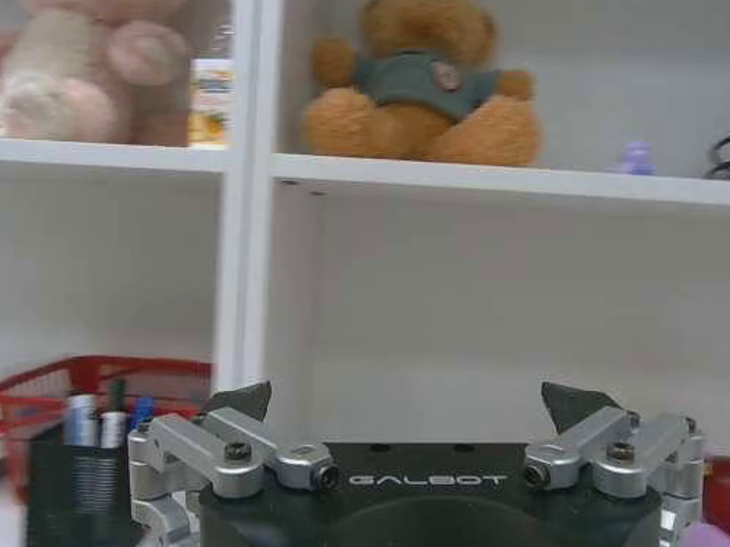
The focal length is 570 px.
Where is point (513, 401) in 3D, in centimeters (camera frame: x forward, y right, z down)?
(68.4, 17.8, 15.4)

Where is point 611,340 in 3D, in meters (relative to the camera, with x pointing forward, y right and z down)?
(0.668, 0.291, 0.079)

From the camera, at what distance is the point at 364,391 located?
70.0cm

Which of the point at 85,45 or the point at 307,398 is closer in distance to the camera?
the point at 85,45

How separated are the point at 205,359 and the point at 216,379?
0.261 meters

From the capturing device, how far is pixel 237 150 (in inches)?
17.63

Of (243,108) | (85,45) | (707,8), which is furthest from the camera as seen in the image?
(707,8)

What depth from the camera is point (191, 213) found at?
27.52 inches

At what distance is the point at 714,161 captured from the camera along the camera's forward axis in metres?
0.605

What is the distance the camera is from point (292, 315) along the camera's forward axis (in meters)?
0.565

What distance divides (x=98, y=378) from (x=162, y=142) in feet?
0.982

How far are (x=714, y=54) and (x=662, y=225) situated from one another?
0.204m

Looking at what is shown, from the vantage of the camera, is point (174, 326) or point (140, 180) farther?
point (174, 326)

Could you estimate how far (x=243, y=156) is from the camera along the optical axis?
44.8cm

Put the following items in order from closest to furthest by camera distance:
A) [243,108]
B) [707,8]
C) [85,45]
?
[243,108] < [85,45] < [707,8]

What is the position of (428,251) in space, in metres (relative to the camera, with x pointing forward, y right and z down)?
(0.680, 0.076, -0.026)

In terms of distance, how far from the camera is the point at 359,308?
0.693m

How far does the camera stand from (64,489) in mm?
452

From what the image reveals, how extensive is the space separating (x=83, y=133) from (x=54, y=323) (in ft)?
1.050

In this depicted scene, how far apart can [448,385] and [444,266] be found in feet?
0.475

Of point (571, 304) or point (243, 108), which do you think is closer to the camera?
point (243, 108)

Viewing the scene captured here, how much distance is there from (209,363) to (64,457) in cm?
25.6

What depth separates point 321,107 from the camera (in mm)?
455
